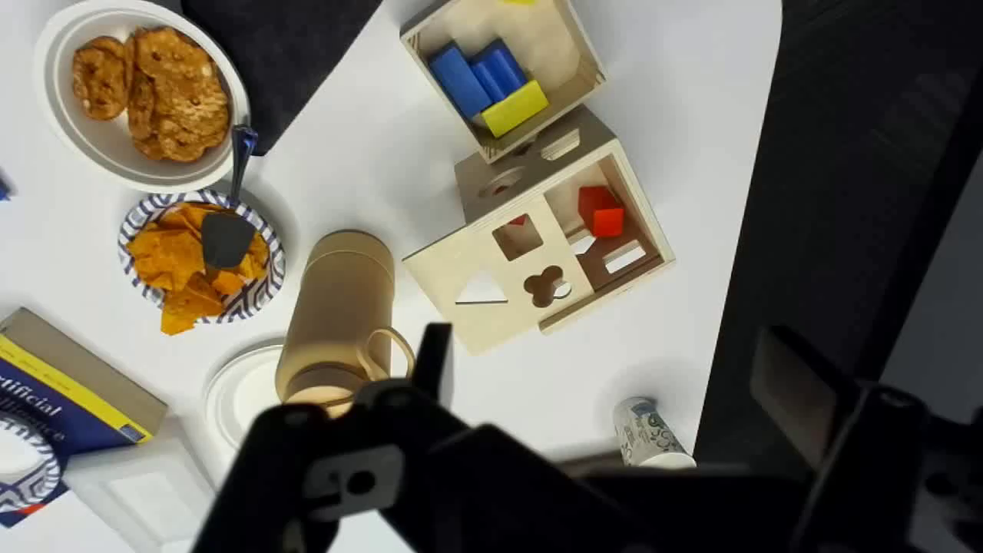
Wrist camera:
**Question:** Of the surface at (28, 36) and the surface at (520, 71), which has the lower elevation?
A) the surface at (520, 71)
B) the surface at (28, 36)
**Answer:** B)

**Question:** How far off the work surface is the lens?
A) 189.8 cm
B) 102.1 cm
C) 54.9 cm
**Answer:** C)

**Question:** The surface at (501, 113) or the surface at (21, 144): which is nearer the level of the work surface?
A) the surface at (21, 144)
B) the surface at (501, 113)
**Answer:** A)

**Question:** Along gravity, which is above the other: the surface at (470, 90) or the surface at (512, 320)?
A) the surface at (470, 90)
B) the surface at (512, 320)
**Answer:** B)

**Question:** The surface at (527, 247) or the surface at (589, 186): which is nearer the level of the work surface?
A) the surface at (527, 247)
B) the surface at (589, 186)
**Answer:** B)

